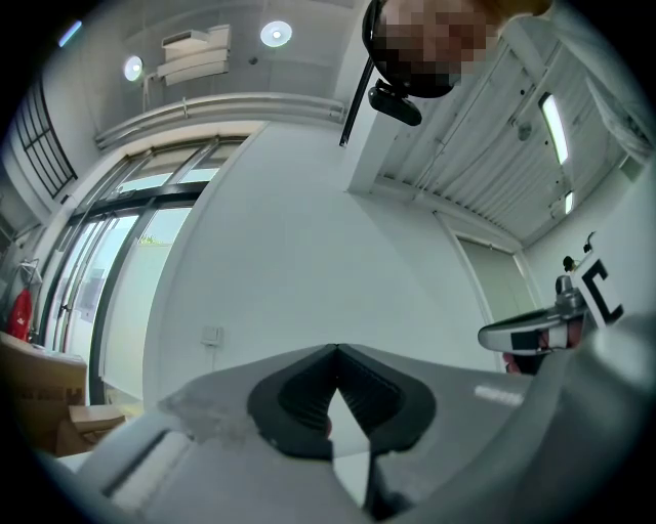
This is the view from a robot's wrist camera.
**In this image, is the surface at (x=311, y=298) over 20 in away from the camera? Return a boolean.**
true

**In this image, is the surface at (x=381, y=212) over 80 in away from the camera? Return a boolean.**
false

**In this image, is the surface at (x=388, y=324) over 20 in away from the camera? Return a boolean.**
true

**In this image, is the surface at (x=335, y=225) over 20 in away from the camera? Return a boolean.**
true

**In this image, is the surface at (x=372, y=337) over 60 in away from the camera? Return a boolean.**
false

**In this image, is the surface at (x=452, y=353) over 60 in away from the camera? Return a boolean.**
false

**Please compute the straight-line distance between the surface at (x=388, y=324) and the surface at (x=229, y=346). Tell me briefly.**
Best guess: 30.3 in.

**What is the distance between the camera and the surface at (x=229, y=346)? Tell me briefly.**
21.3 in from the camera.

